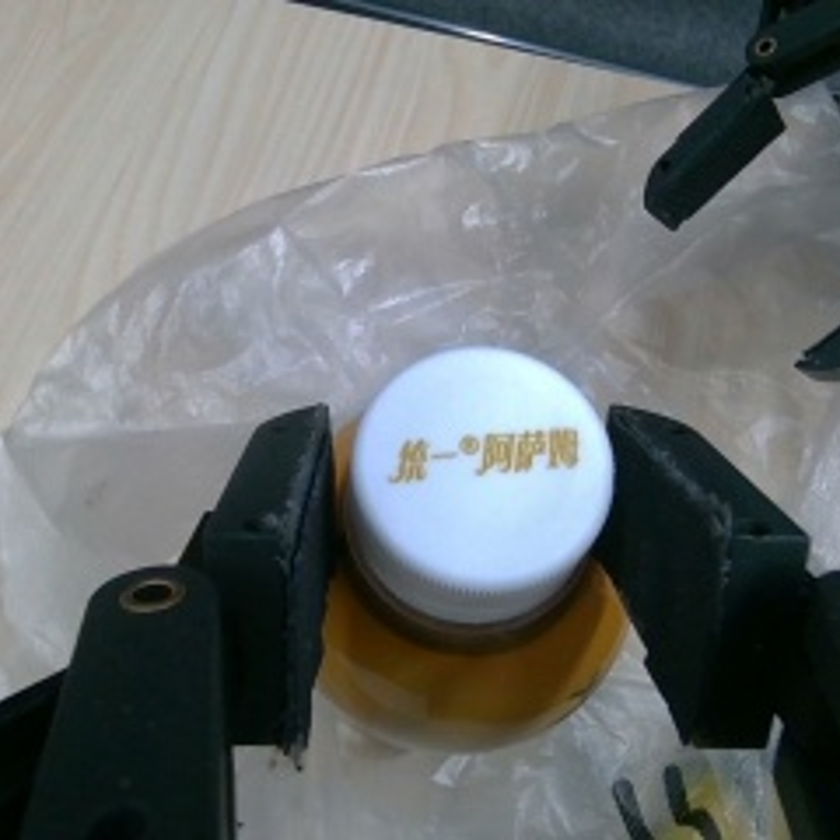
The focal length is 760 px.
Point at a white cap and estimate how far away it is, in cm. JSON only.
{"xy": [481, 460], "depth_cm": 8.3}
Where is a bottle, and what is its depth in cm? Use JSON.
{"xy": [477, 621], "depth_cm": 8.5}
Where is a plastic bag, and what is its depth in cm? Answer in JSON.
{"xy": [488, 243], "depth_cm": 26.2}
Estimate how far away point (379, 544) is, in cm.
8.0
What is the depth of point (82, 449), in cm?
21.8
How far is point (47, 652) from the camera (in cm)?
21.5
